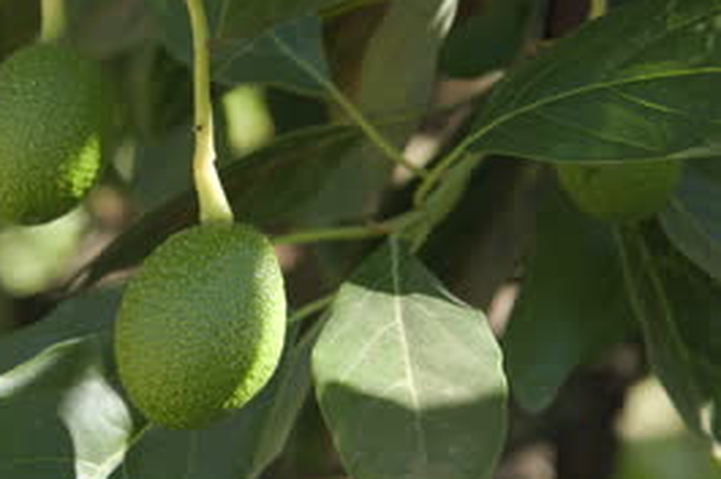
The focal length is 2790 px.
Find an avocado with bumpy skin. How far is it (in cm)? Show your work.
Pixel: (202, 325)
Edges: (159, 423), (246, 227)
Size in pixels = √((246 − 159)² + (423 − 227)²) = 214 px
Physical size ≈ 8.9 cm
Depth = focal length × physical size / size in pixels = 2790 × 8.9 / 214 = 116.0 cm
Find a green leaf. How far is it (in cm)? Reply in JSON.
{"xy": [412, 387], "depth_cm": 119.6}
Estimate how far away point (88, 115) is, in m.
1.264
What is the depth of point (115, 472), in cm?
127.6
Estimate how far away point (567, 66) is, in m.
1.283
